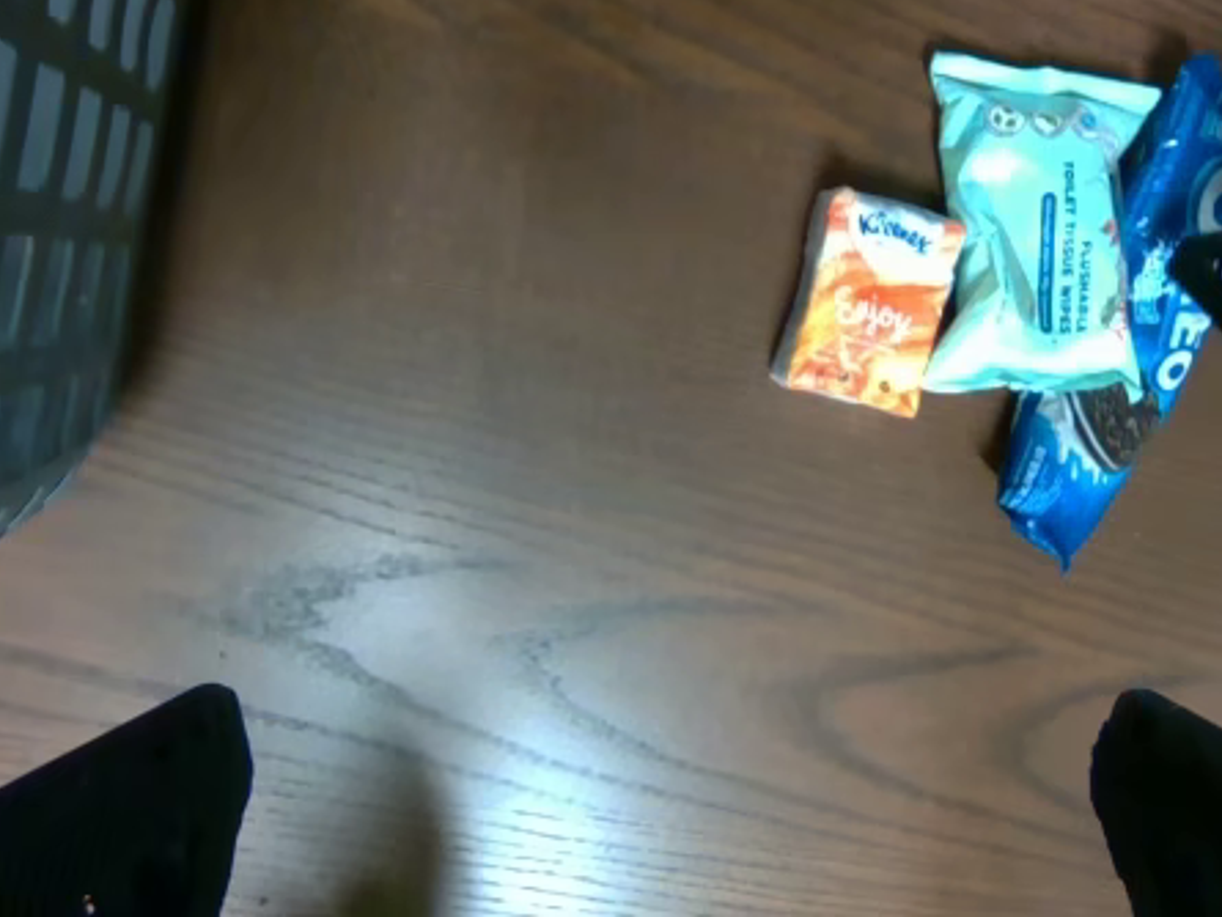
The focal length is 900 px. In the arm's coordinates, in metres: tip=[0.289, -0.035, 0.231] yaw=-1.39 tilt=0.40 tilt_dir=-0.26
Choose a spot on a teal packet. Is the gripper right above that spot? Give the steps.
Teal packet: pixel (1039, 124)
Spot straight below the gripper: (547, 451)
Offset right in the image ≈ 0.168 m
Offset up in the image ≈ 0.119 m
Image right, in the arm's axes = (cos(yaw), sin(yaw)) = (cos(-1.39), sin(-1.39)) = (0.180, -0.984)
Image up, in the arm's axes = (-sin(yaw), cos(yaw)) = (0.984, 0.180)
Move = offset right × image right + offset up × image up = 0.168 × (0.180, -0.984) + 0.119 × (0.984, 0.180) = (0.147, -0.144) m
Goal = tip + move = (0.289, -0.035) + (0.147, -0.144) = (0.436, -0.179) m
Distance to move = √(0.147² + (-0.144)²) = 0.206 m
Lined up (within 0.02 m)? 0.206 ≥ 0.02, so no
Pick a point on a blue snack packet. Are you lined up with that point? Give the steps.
Blue snack packet: pixel (1193, 163)
Spot straight below the gripper: (547, 451)
Offset right in the image ≈ 0.232 m
Offset up in the image ≈ 0.109 m
Image right, in the arm's axes = (cos(yaw), sin(yaw)) = (cos(-1.39), sin(-1.39)) = (0.180, -0.984)
Image up, in the arm's axes = (-sin(yaw), cos(yaw)) = (0.984, 0.180)
Move = offset right × image right + offset up × image up = 0.232 × (0.180, -0.984) + 0.109 × (0.984, 0.180) = (0.149, -0.209) m
Goal = tip + move = (0.289, -0.035) + (0.149, -0.209) = (0.438, -0.244) m
Distance to move = √(0.149² + (-0.209)²) = 0.257 m
Lined up (within 0.02 m)? 0.257 ≥ 0.02, so no
